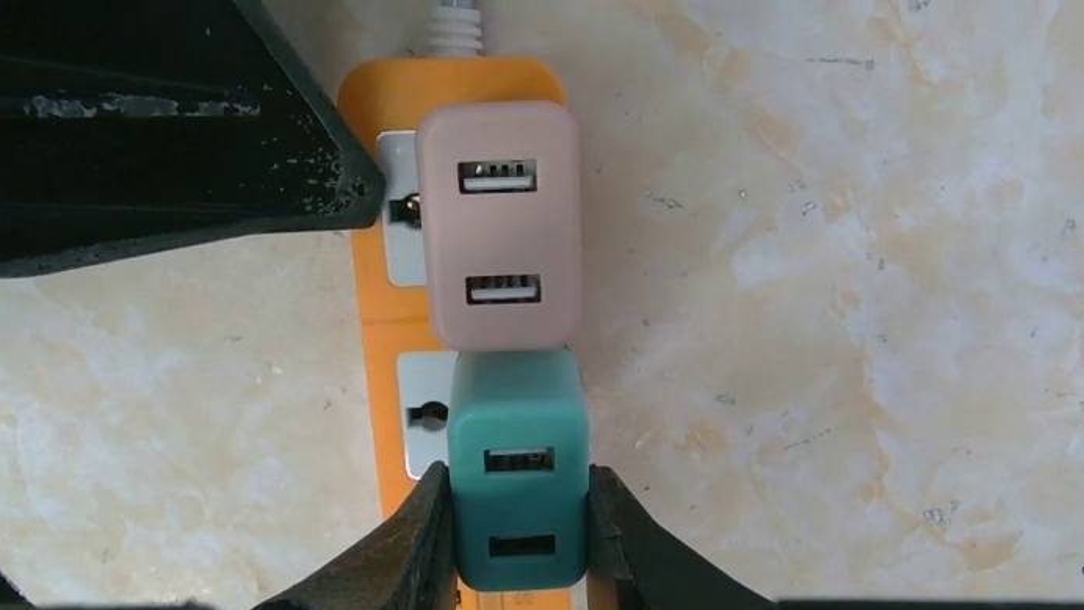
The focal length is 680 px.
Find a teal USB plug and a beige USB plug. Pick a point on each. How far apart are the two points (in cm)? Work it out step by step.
Teal USB plug: pixel (519, 403), depth ≈ 11.7 cm
Beige USB plug: pixel (497, 148), depth ≈ 10.3 cm
Difference in the image plane ≈ 3.9 cm
Depth difference = 11.7 - 10.3 = 1.4 cm
Straight-line distance = √(difference in the image plane² + depth difference²) = √(3.9² + 1.4²) = 4.1 cm
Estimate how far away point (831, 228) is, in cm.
18.7
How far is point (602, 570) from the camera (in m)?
0.104
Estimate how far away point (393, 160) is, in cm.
14.4
